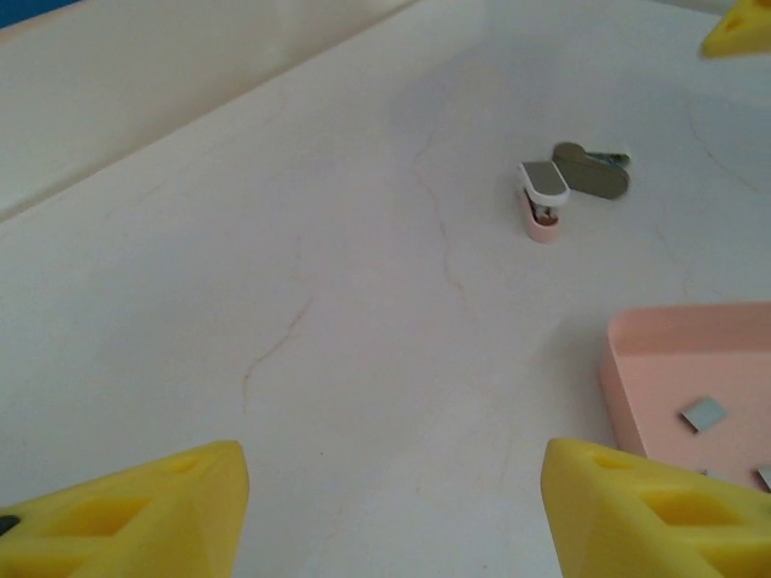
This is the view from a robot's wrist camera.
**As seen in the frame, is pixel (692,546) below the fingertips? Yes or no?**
Yes.

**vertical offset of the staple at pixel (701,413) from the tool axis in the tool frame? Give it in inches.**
For the arm to point straight at the staple at pixel (701,413), its up/down shift in the tool frame is 4.1 inches down.

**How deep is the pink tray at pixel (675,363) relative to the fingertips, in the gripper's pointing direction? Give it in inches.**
6.7 inches along the approach axis.

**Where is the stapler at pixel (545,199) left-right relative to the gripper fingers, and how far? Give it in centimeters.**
About 11.0 centimeters to the right.

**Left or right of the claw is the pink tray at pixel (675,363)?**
From what I can see, right.

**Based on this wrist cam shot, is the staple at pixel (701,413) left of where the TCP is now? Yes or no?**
no

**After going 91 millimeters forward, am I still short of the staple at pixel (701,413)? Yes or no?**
yes

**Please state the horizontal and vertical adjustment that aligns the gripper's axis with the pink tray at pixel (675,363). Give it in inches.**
Shift 6.8 inches to the right and 3.7 inches down.

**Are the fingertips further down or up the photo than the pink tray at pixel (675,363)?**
In the photo, the fingertips appear further down.

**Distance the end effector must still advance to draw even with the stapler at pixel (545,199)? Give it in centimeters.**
26.4 centimeters.

